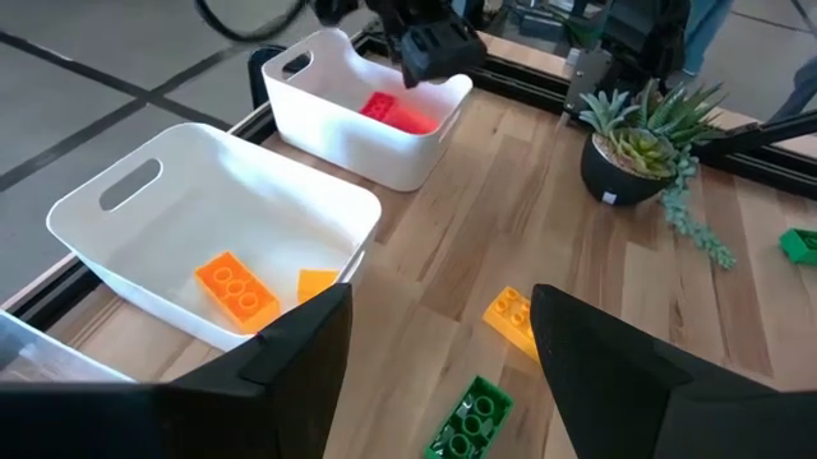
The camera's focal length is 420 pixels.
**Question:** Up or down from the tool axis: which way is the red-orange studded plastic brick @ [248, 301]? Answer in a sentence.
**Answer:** Move down.

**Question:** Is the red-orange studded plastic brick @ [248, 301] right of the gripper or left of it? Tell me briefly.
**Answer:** Looks like left.

